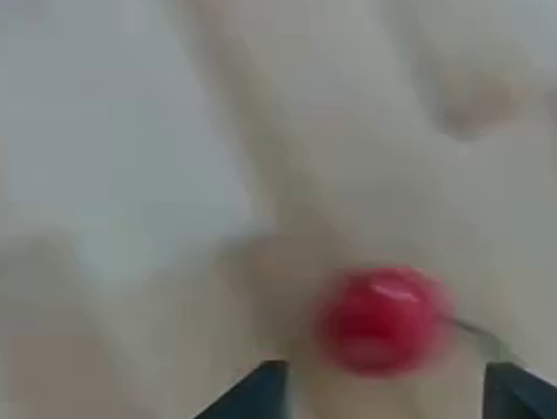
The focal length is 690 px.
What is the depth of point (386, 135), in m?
0.162
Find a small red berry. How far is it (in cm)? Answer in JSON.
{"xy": [386, 319], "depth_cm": 14.6}
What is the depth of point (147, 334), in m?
0.157
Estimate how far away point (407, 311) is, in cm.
14.7
